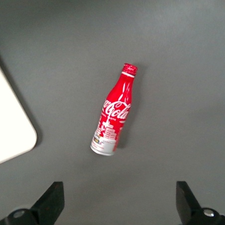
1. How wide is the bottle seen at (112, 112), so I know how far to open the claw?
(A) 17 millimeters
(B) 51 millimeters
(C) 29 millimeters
B
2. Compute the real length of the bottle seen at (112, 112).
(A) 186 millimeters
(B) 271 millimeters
A
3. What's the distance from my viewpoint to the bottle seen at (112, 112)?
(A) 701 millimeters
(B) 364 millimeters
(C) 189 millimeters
B
